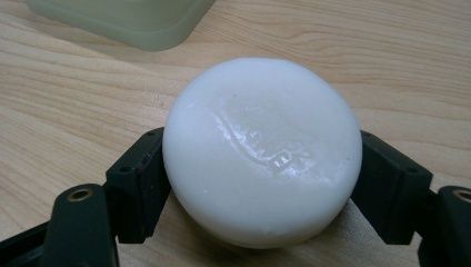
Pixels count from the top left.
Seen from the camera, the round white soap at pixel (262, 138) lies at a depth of 70 millimeters.
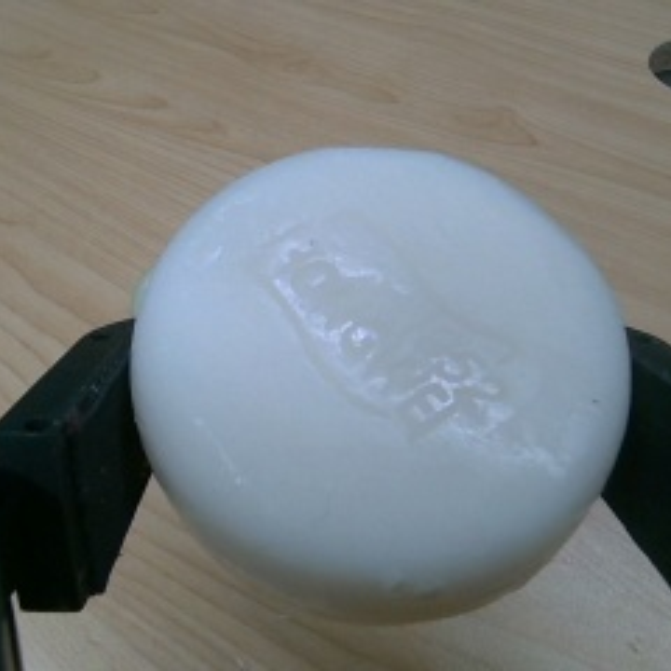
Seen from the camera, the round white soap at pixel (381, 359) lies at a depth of 70 millimeters.
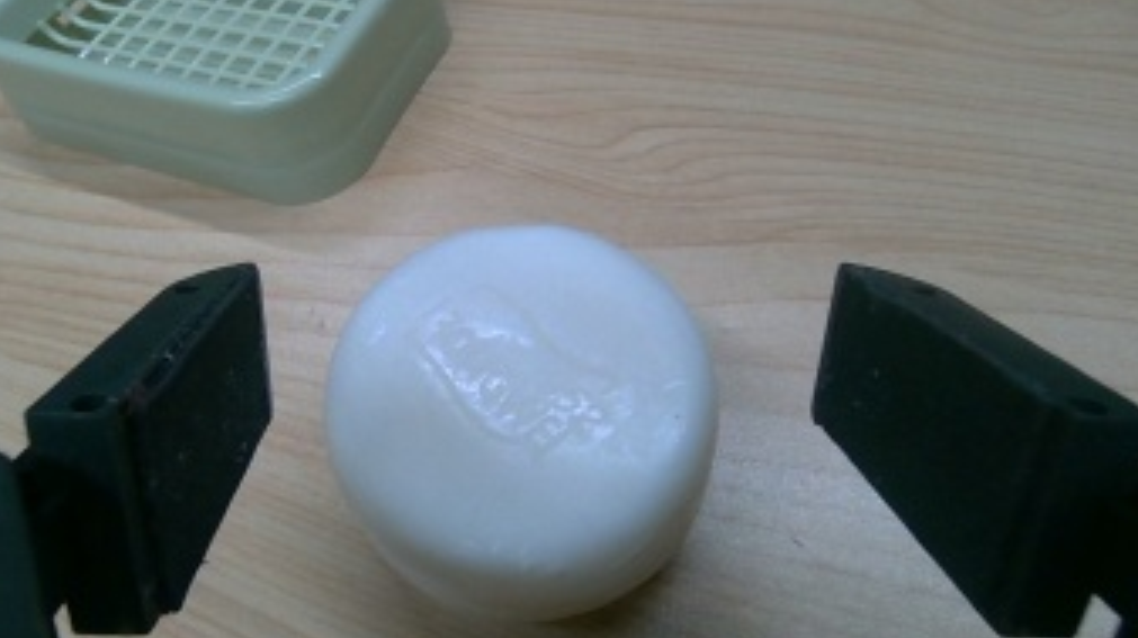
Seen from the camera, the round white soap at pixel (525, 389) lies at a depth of 114 millimeters.
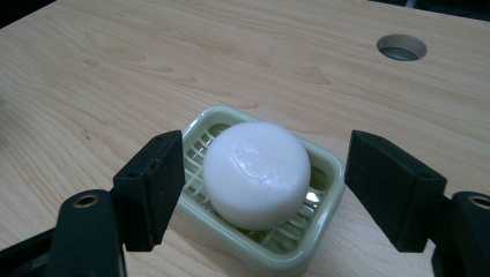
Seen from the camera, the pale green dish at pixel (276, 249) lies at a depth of 146 millimeters.
